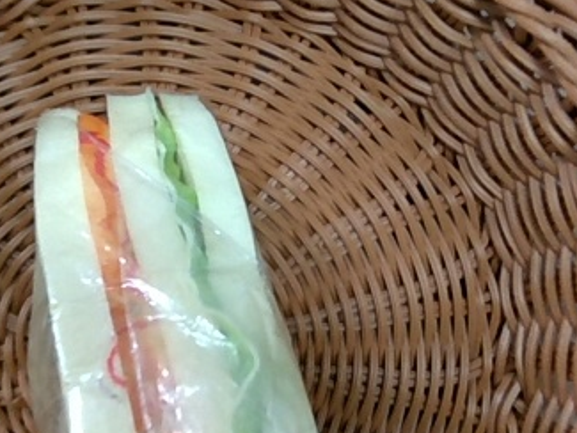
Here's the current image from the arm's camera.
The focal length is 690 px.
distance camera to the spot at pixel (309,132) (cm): 21.0
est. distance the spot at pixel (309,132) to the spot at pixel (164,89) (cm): 4.5
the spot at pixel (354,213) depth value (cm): 21.1
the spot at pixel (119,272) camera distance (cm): 14.5
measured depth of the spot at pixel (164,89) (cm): 20.7
